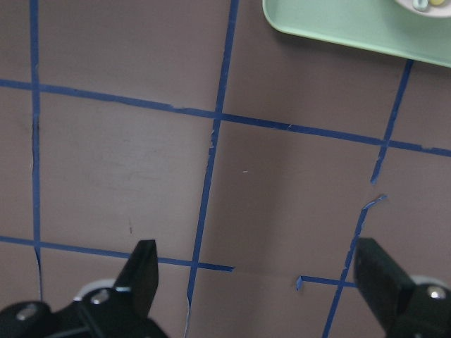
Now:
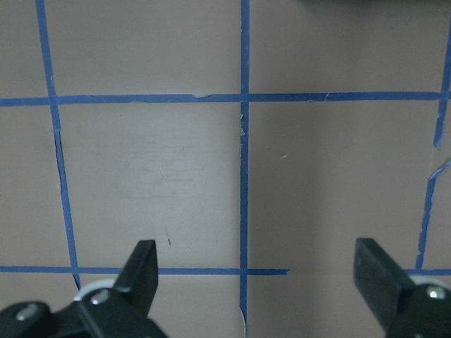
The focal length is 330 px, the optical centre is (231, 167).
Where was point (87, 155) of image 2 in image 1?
[63, 142]
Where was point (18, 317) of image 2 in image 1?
on the gripper
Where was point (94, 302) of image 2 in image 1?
on the gripper
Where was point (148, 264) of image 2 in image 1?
on the gripper
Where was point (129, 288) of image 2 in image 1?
on the gripper
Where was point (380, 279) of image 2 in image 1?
on the gripper
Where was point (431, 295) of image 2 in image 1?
on the gripper
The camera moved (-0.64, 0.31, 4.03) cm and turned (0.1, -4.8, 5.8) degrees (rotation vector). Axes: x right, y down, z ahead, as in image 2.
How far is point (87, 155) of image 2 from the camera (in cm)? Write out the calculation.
Match in image 1: (63, 142)
Lens distortion: small
Without the rotation = (63, 142) rotated by (-0.1, 4.8, -5.8) degrees = (95, 159)
Shift in x = 95 - 87 = 8 px, too small to triangulate
Estimated depth ≈ 42.2 cm
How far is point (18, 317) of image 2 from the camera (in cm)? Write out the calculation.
Match in image 1: it moves with the camera, so can't triangulate
Estimated depth ≈ 8.9 cm
